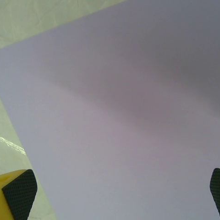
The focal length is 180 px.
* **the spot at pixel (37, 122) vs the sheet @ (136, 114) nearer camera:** The sheet @ (136, 114)
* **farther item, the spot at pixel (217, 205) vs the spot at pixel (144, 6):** The spot at pixel (144, 6)
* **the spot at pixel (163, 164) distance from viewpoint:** 143 millimetres
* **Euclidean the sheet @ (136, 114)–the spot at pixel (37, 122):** 87 millimetres
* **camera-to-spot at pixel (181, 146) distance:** 134 millimetres
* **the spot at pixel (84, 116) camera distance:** 146 millimetres
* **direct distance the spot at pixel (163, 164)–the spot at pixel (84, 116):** 74 millimetres
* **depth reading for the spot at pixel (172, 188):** 147 millimetres
